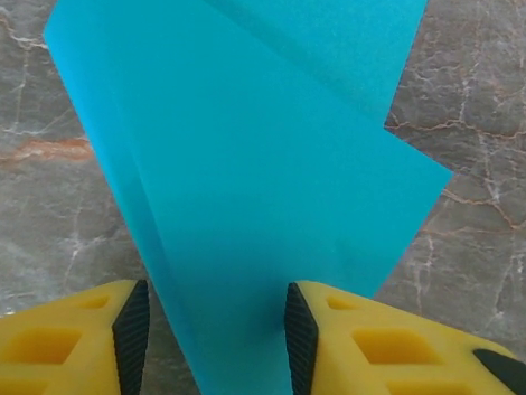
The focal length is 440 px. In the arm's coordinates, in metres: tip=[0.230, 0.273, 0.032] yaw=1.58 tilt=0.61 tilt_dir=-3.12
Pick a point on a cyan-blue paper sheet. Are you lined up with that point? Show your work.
Cyan-blue paper sheet: pixel (259, 176)
Spot straight below the gripper: (219, 294)
Error right in the image ~ 0.009 m
Error up in the image ~ 0.027 m
Image right, in the arm's axes = (cos(yaw), sin(yaw)) = (cos(1.58), sin(1.58)) = (-0.009, 1.000)
Image up, in the arm's axes = (-sin(yaw), cos(yaw)) = (-1.000, -0.009)
Move = error right * image right + error up * image up = 0.009 * (-0.009, 1.000) + 0.027 * (-1.000, -0.009) = (-0.027, 0.009) m
Target = tip + move = (0.230, 0.273) + (-0.027, 0.009) = (0.203, 0.282) m
Distance to move = sqrt((-0.027)**2 + 0.009**2) = 0.028 m
Lined up (within 0.02 m)? 0.028 >= 0.02, so no
